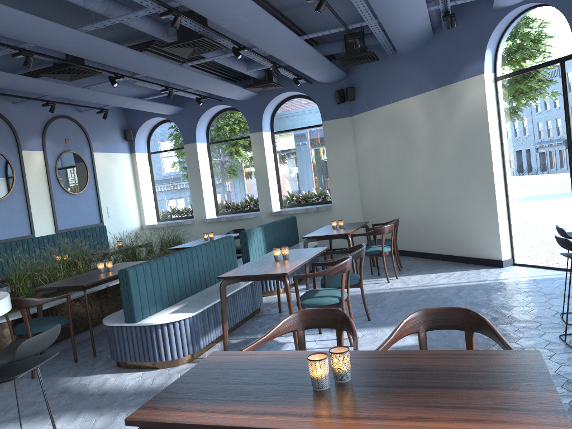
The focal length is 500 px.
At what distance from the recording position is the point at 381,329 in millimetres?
4850

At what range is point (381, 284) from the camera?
22.3 ft

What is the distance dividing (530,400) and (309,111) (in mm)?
9375

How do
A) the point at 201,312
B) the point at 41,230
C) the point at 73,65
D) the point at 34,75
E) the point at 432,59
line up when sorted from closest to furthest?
the point at 201,312, the point at 73,65, the point at 432,59, the point at 34,75, the point at 41,230

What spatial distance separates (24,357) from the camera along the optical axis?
2361mm

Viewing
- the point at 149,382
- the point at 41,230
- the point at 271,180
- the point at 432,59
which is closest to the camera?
the point at 149,382

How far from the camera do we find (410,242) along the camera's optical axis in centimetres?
862

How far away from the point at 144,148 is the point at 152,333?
8126 mm

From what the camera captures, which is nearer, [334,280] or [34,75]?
[334,280]

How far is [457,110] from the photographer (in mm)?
7237

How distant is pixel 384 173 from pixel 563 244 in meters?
5.29

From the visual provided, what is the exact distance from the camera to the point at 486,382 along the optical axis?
5.63 feet

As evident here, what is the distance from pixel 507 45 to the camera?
21.6 ft

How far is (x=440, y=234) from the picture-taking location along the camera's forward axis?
312 inches

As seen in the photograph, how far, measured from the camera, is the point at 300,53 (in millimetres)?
7248

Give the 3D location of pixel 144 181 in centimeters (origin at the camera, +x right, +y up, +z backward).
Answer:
(-333, 77, -1170)

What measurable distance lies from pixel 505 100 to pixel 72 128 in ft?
25.7

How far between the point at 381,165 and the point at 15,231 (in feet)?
21.2

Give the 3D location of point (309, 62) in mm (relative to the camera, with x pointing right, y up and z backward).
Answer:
(366, 2400, -7811)

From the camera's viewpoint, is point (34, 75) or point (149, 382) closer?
point (149, 382)

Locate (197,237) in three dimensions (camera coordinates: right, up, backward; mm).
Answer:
(-1991, -521, -11139)

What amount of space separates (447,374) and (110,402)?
2989mm

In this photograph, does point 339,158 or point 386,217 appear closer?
point 386,217
